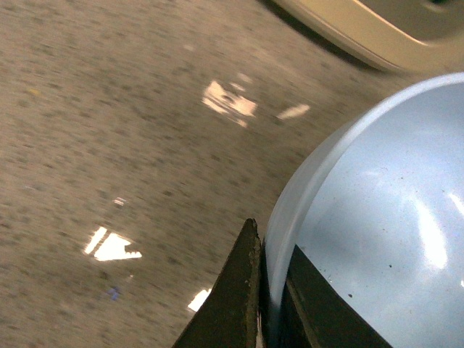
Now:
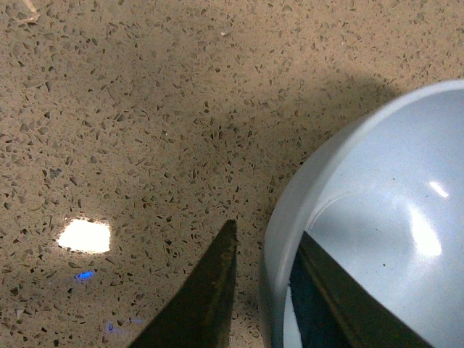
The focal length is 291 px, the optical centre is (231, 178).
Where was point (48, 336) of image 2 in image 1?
out of view
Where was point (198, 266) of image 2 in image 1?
on the gripper
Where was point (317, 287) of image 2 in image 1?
on the gripper
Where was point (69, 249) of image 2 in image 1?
out of view
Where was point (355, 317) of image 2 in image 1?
on the gripper
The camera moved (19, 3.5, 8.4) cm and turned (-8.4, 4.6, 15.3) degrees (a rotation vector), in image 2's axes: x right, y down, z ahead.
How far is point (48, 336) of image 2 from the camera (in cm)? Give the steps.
In image 1: out of view, so can't triangulate
Estimated depth: about 10.3 cm
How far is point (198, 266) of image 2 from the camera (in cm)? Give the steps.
In image 1: it moves with the camera, so can't triangulate
Estimated depth: about 7.5 cm
